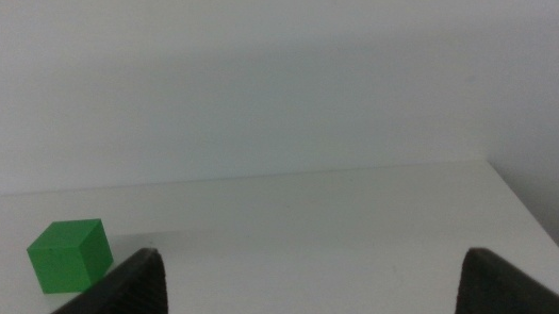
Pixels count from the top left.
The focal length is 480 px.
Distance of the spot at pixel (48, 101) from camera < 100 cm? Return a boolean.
True
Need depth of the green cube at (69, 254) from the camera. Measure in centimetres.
45.2 cm.
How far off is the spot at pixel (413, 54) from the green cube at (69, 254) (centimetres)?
44.3 cm.
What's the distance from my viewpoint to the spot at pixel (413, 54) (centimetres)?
59.3 cm.
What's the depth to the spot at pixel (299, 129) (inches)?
25.2 in.
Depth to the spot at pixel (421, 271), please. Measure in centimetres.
43.6 cm.
